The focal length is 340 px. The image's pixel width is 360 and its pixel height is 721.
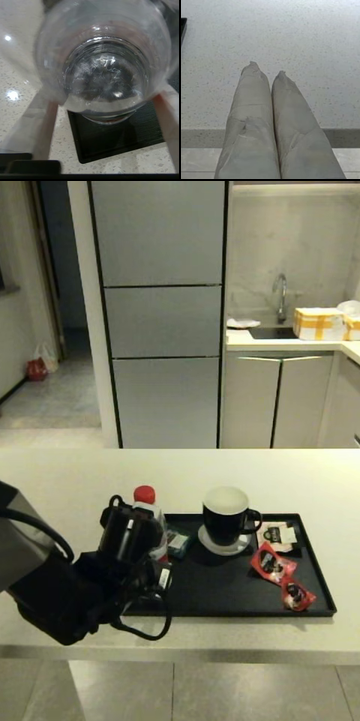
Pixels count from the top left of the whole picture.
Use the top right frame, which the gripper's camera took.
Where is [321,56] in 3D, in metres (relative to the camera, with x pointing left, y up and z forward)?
(-0.084, 0.055, 0.591)

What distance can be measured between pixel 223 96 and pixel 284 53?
15.5 centimetres

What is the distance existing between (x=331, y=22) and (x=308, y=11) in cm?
6.3

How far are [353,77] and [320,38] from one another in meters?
0.13

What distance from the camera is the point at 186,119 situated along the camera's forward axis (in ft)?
1.49

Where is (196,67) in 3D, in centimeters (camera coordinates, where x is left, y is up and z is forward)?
(12.4, 3.6, 55.4)

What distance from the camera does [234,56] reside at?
1.913ft

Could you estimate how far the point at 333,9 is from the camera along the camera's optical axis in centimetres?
74.3

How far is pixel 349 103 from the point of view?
19.47 inches

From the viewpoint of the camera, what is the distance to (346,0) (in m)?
0.78

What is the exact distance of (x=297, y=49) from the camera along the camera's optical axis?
607mm

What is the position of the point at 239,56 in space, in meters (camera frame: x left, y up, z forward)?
(0.056, 0.058, 0.586)

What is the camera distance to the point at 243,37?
63.7cm

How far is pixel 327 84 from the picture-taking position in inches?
20.91

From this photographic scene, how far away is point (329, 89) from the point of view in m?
0.52
